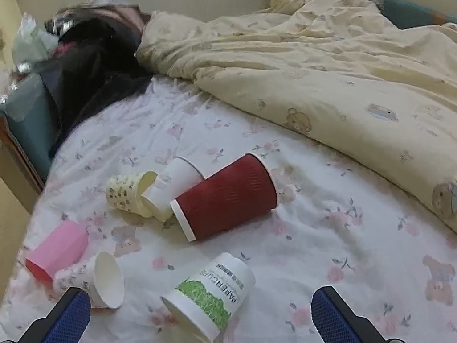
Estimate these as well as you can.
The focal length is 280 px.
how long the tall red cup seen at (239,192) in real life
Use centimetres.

12.6 centimetres.

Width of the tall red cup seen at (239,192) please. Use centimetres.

7.2 centimetres.

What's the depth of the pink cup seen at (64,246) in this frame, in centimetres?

35.1 centimetres.

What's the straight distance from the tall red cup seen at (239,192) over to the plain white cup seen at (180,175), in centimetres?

9.3 centimetres.

